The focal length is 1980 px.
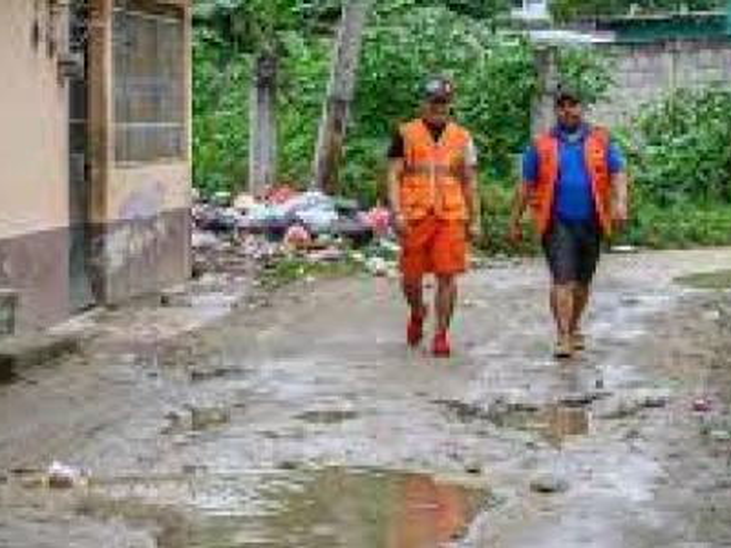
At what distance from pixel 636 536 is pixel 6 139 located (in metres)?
6.95

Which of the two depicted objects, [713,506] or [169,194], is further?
[169,194]

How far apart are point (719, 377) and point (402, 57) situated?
46.2ft

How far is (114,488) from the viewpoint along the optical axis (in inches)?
325

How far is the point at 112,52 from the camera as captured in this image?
15.6m

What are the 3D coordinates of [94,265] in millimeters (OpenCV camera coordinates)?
(-2130, -65, 15528)

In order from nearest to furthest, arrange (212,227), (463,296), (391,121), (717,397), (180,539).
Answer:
(180,539) < (717,397) < (463,296) < (212,227) < (391,121)

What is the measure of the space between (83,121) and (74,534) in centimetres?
844

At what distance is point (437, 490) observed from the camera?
27.4 feet

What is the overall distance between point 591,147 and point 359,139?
41.4ft

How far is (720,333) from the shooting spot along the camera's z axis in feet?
47.7

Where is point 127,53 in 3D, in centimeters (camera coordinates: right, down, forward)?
(-195, -180, 1618)

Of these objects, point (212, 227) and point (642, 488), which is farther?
point (212, 227)

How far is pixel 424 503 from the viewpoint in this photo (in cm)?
805

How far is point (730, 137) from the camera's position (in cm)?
2785

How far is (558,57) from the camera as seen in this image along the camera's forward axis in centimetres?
2629

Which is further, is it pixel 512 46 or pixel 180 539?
pixel 512 46

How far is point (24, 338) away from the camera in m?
12.3

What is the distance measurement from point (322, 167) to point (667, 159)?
6.87 metres

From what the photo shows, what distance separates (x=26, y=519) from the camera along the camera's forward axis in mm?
7461

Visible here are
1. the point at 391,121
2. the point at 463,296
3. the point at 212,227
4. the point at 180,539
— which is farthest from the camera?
the point at 391,121

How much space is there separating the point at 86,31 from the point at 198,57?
12531 millimetres

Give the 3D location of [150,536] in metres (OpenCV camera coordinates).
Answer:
(-0.79, 0.97, 7.29)
